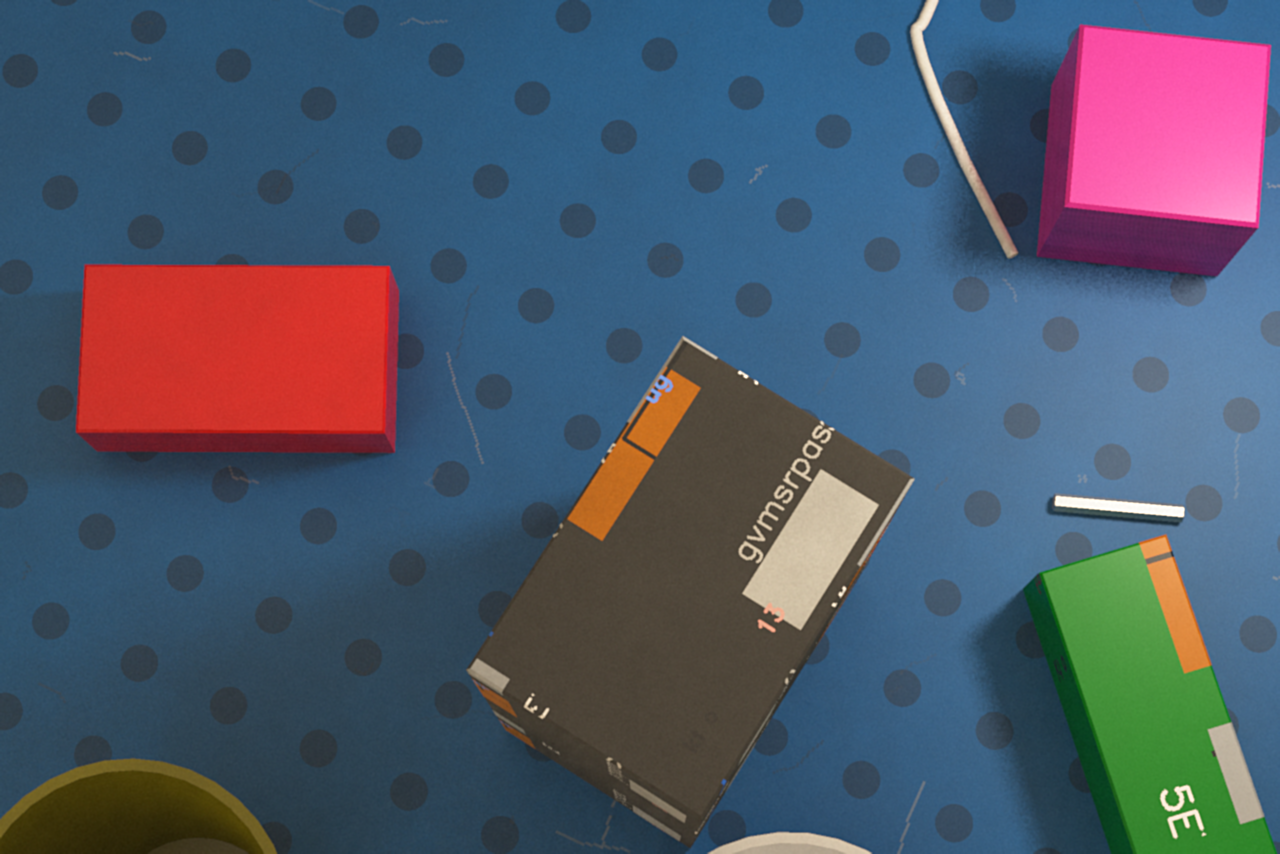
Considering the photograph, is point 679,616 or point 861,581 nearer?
point 679,616

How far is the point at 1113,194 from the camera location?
736 mm

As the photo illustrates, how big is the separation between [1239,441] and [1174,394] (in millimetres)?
24

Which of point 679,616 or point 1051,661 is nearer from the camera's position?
point 679,616

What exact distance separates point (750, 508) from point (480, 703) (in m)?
0.19

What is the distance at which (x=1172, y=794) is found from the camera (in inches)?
28.44

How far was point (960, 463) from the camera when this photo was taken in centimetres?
77.8

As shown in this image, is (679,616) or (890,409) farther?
(890,409)

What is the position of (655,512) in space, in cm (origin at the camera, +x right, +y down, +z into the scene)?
(0.4, 2.0, 60.3)

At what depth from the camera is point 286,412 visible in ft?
2.46

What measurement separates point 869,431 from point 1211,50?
153mm

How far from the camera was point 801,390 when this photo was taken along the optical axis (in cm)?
78.3

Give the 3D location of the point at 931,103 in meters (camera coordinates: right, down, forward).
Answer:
(0.093, -0.103, 0.801)

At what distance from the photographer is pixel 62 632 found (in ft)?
2.52

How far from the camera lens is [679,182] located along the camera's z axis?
796mm

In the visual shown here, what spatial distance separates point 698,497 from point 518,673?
0.197 feet

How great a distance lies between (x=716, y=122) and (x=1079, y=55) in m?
0.12

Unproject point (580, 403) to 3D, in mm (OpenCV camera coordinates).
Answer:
(-18, -7, 782)

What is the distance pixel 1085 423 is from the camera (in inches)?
30.71

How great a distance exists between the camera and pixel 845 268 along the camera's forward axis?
2.594ft

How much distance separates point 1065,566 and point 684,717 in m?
0.18
